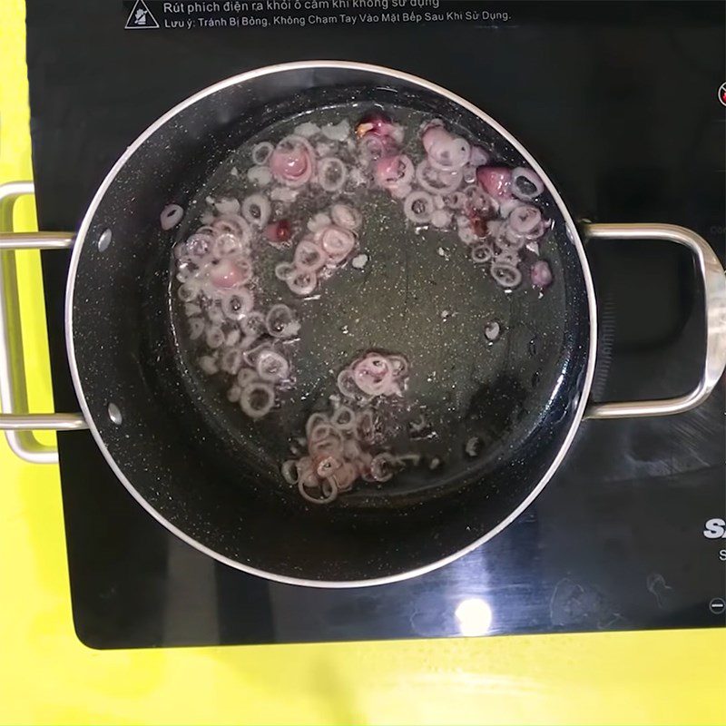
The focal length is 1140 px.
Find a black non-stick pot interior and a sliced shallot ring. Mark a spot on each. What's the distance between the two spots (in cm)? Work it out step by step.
Black non-stick pot interior: pixel (396, 318), depth ≈ 55.4 cm
Sliced shallot ring: pixel (287, 165), depth ≈ 55.4 cm
Offset in the image plane ≈ 9.1 cm
Depth offset = 55.4 − 55.4 = 0.0 cm
Total distance = √(offset in the image plane² + depth offset²) = √(9.1² + 0.0²) = 9.1 cm
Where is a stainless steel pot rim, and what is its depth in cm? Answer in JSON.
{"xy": [352, 68], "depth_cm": 48.3}
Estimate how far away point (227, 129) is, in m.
0.544
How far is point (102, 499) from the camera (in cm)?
53.7
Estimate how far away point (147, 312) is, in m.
0.558
